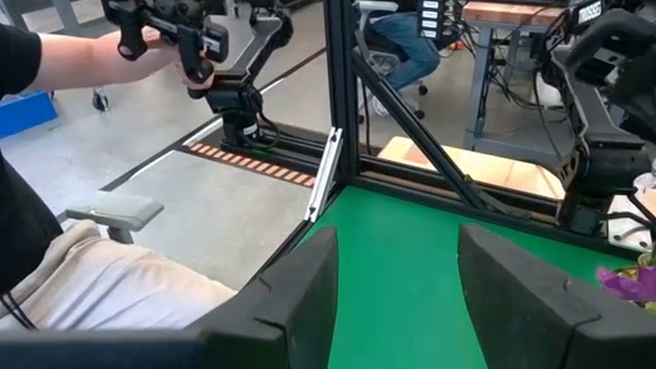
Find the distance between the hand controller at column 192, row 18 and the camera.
The hand controller at column 192, row 18 lies at roughly 0.566 m from the camera.
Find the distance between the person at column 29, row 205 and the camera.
The person at column 29, row 205 lies at roughly 0.661 m from the camera.
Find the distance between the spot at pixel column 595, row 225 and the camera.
The spot at pixel column 595, row 225 lies at roughly 0.523 m from the camera.
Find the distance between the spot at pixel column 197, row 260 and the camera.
The spot at pixel column 197, row 260 lies at roughly 1.739 m from the camera.
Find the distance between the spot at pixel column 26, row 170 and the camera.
The spot at pixel column 26, row 170 lies at roughly 2.451 m from the camera.
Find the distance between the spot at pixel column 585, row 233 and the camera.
The spot at pixel column 585, row 233 lies at roughly 0.534 m from the camera.
